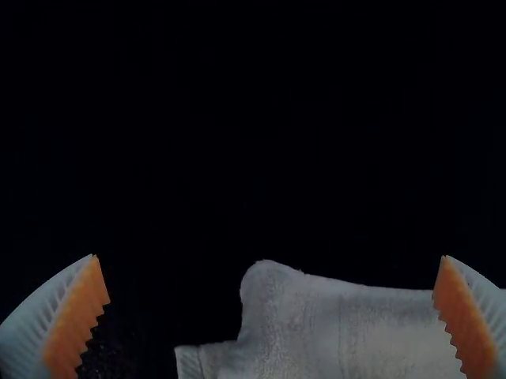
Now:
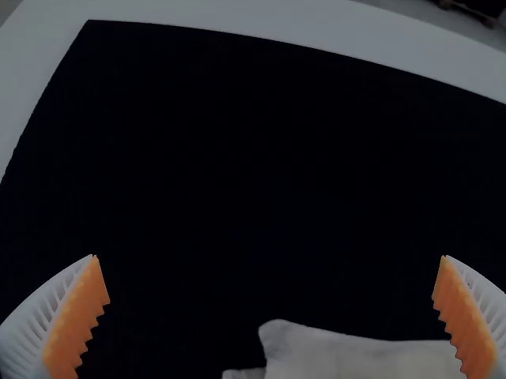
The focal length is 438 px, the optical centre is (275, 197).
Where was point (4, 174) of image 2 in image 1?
out of view
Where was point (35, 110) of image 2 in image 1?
out of view
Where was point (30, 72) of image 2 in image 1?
out of view
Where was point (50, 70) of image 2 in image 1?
out of view
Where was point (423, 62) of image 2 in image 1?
out of view
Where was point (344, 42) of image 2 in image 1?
out of view
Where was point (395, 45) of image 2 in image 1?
out of view
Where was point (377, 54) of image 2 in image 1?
out of view
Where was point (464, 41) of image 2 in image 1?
out of view
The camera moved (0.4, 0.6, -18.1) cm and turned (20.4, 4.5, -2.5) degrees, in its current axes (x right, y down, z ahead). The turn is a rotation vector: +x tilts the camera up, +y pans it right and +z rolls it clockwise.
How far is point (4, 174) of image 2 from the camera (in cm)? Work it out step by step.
Match in image 1: out of view, so can't triangulate
Estimated depth ≈ 45.1 cm
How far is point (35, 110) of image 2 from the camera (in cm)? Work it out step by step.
Match in image 1: out of view, so can't triangulate
Estimated depth ≈ 51.9 cm
